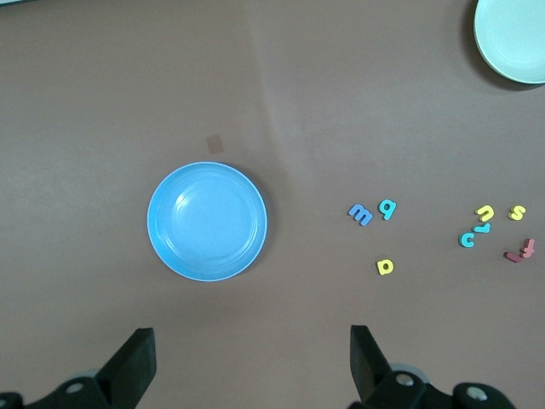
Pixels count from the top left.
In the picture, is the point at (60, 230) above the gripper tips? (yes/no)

Yes.

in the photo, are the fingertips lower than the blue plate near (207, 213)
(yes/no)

Yes.

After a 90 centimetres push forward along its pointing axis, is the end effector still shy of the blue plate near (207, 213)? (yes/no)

no

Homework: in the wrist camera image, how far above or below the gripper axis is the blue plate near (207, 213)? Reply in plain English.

In the gripper's frame, the blue plate near (207, 213) sits relative to its pointing line, up or down, at 1.8 centimetres up.

